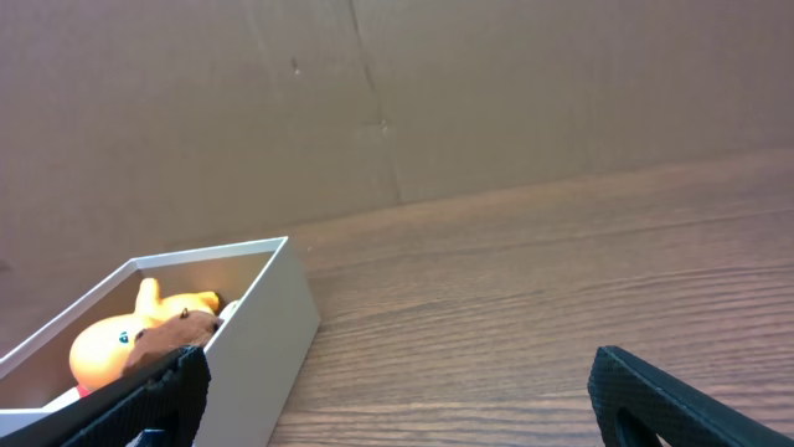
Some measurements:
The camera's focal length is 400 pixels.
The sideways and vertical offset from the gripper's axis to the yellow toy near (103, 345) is 22 cm left and 14 cm down.
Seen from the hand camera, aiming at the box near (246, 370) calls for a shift down.
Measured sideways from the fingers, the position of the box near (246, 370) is 11 cm left.
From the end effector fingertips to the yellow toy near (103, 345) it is 31 cm.
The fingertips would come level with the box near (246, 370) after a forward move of 14 cm.
